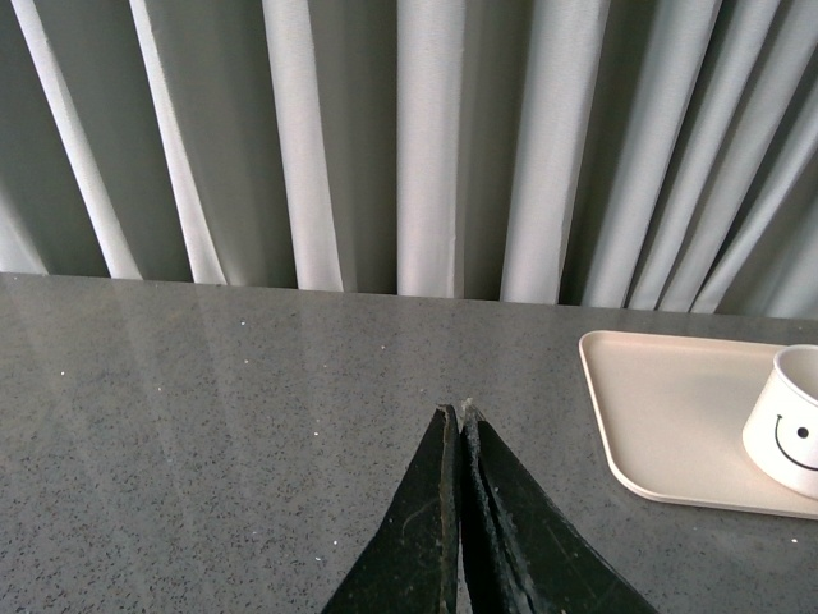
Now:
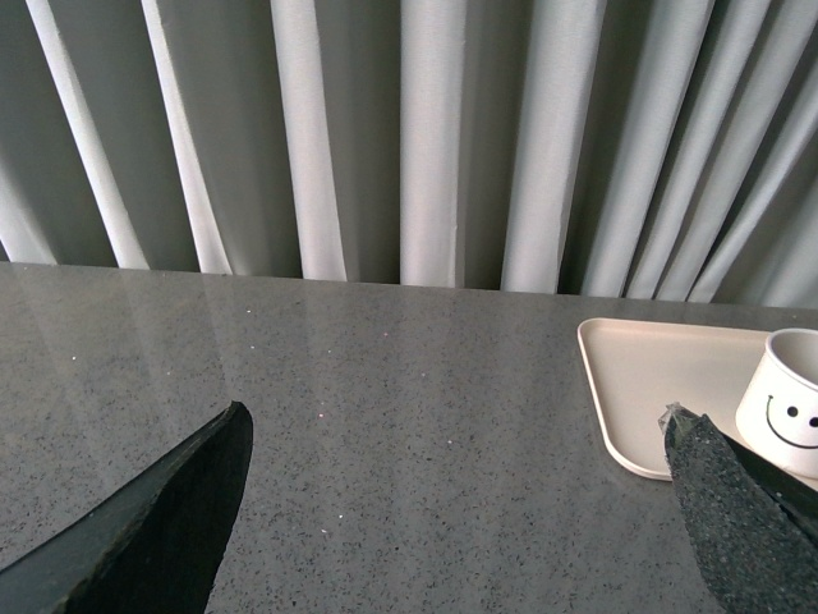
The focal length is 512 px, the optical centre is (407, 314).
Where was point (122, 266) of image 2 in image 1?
[114, 276]
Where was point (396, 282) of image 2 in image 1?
[394, 292]
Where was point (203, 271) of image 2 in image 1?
[197, 281]
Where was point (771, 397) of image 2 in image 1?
[780, 416]
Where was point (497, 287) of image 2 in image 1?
[497, 297]
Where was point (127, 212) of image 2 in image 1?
[118, 222]
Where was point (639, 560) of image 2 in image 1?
[645, 590]
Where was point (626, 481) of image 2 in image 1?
[631, 504]
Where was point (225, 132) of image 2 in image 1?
[218, 141]
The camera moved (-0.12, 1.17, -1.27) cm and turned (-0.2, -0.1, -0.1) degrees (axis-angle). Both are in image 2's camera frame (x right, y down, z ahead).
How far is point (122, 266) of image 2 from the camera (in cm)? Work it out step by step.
Same point in image 1: (114, 276)
Lens distortion: small
Corrected for the turn = (114, 276) rotated by (0.2, 0.1, 0.1) degrees = (115, 274)
Parallax in y = 274 - 266 = 8 px, too small to triangulate
Estimated depth ~ 69.6 cm
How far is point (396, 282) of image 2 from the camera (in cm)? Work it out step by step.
Same point in image 1: (394, 292)
Lens distortion: small
Corrected for the turn = (394, 292) rotated by (0.2, 0.1, 0.1) degrees = (395, 290)
Parallax in y = 290 - 282 = 8 px, too small to triangulate
Estimated depth ~ 70.5 cm
